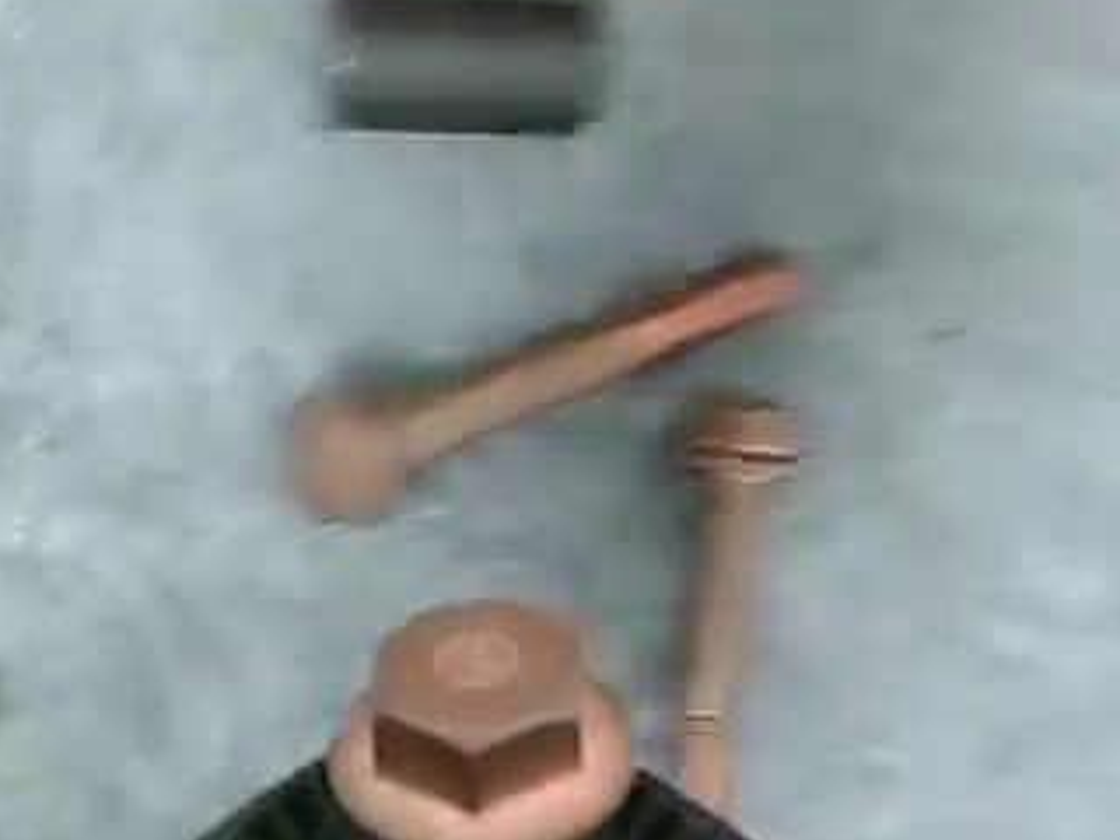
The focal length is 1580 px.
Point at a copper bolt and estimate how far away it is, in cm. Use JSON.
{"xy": [358, 453], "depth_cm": 20.1}
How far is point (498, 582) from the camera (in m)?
0.23
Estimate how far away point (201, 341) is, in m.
0.21
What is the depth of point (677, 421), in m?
0.23
